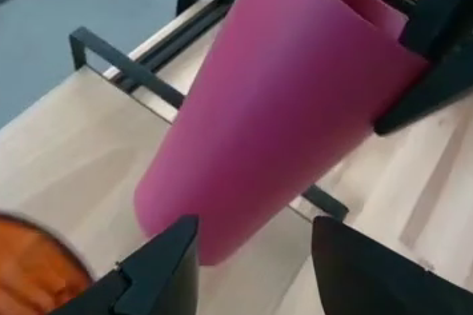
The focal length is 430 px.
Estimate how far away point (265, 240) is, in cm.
25.9
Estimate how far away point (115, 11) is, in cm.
174.3
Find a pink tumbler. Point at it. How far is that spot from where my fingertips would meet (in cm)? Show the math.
Where the fingertips would meet: at (258, 233), depth ≈ 11.0 cm
Pink tumbler: at (308, 68), depth ≈ 13.6 cm
Ahead = object depth - fingertip depth = 13.6 - 11.0 = 2.6 cm
Right of the fingertips ≈ 1.8 cm
Down from the fingertips ≈ -4.7 cm
Total distance = sqrt(ahead^2 + right^2 + down^2) = sqrt(2.6^2 + 1.8^2 + (-4.7)^2) = 5.7 cm
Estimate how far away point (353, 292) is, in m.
0.08
